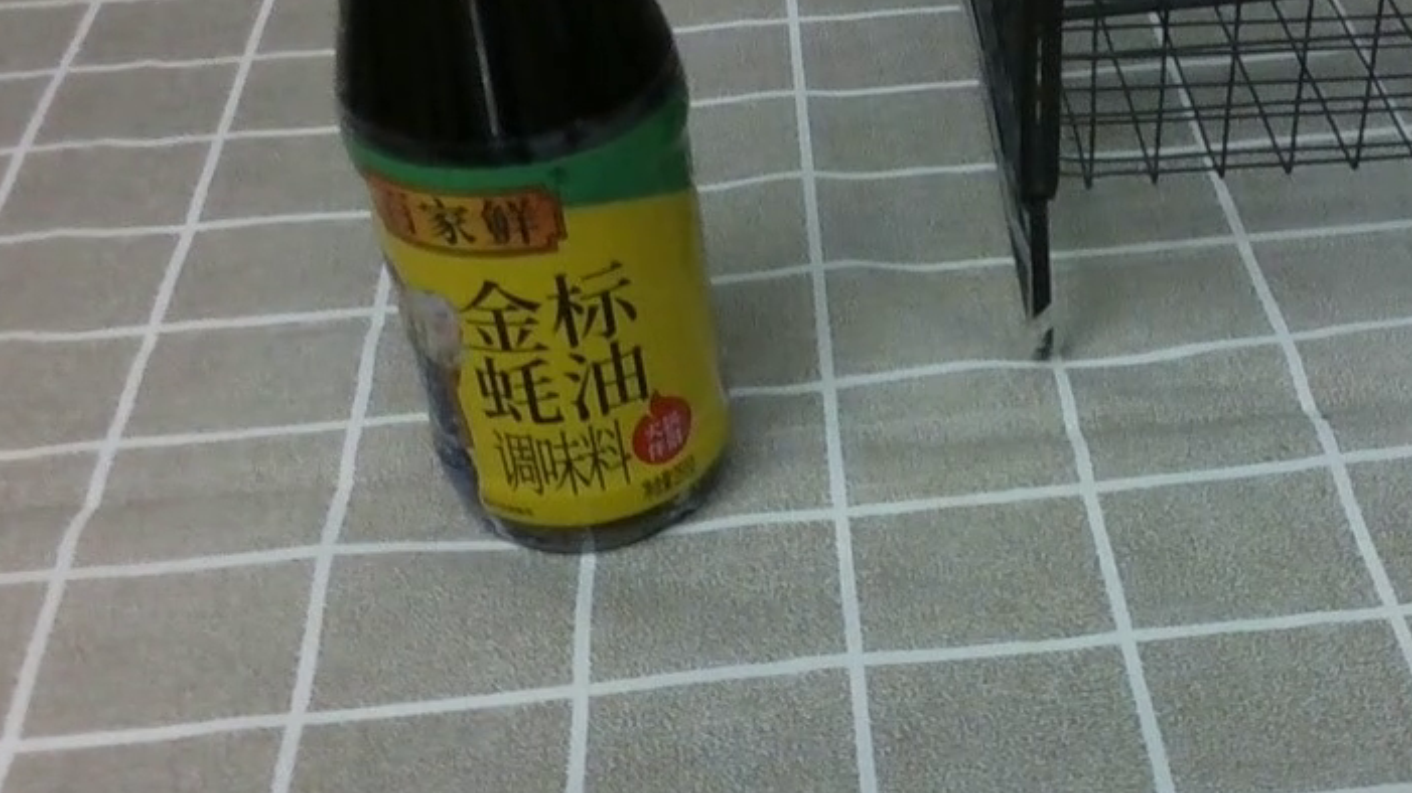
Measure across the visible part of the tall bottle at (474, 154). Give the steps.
Physical size ≈ 5.3 cm
Opposite edges: (359, 169), (684, 127)
Apparent size = √((684 − 359)² + (169 − 127)²) = 328 px
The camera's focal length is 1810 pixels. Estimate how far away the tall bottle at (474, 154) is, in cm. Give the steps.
Depth = focal length × physical size / apparent size = 1810 × 5.3 / 328 = 29.2 cm
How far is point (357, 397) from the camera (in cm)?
38.7
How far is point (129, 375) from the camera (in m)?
0.394
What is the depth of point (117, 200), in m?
0.446
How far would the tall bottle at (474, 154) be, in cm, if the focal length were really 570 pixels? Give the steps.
Depth = focal length × physical size / apparent size = 570 × 5.3 / 328 = 9.2 cm
